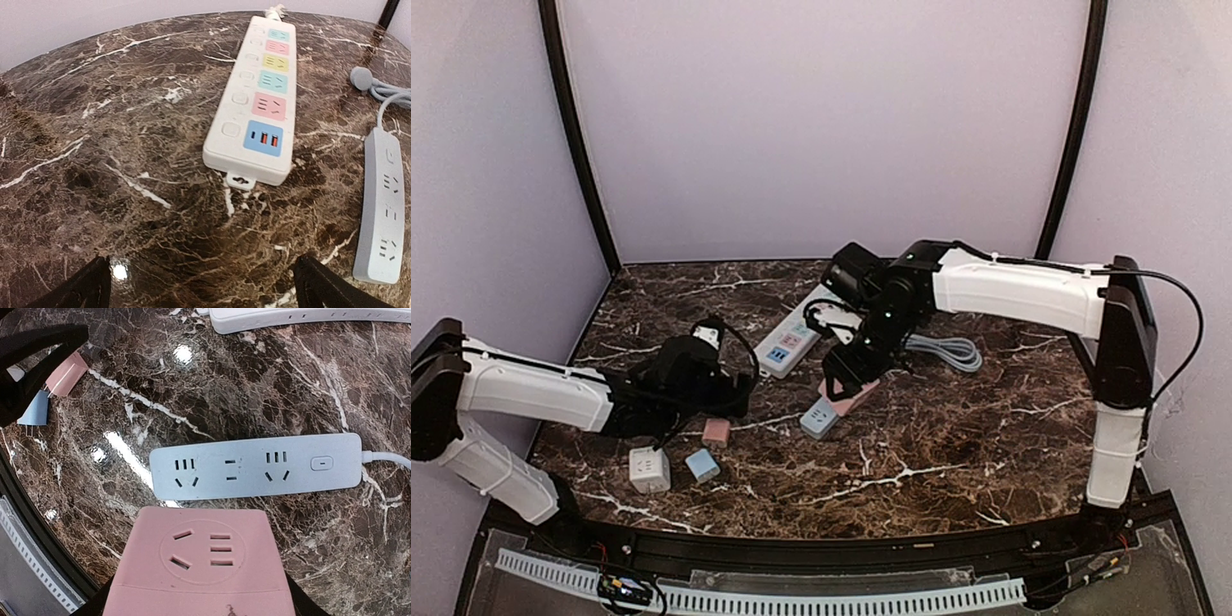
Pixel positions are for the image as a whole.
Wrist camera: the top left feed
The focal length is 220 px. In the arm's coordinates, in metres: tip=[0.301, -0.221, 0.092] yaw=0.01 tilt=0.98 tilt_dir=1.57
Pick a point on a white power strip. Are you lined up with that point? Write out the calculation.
White power strip: at (257, 103)
Where the gripper would land if lowered straight down: (203, 274)
Offset right in the picture ~ 0.057 m
Offset up in the picture ~ 0.154 m
Picture right, in the arm's axes = (cos(yaw), sin(yaw)) = (cos(0.01), sin(0.01)) = (1.000, 0.010)
Picture up, in the arm's axes = (-sin(yaw), cos(yaw)) = (-0.010, 1.000)
Move = offset right * picture right + offset up * picture up = 0.057 * (1.000, 0.010) + 0.154 * (-0.010, 1.000) = (0.055, 0.155) m
Target = tip + move = (0.301, -0.221) + (0.055, 0.155) = (0.356, -0.066) m
Length of the move = sqrt(0.055**2 + 0.155**2) = 0.164 m
Lined up (within 0.02 m)? 0.164 >= 0.02, so no
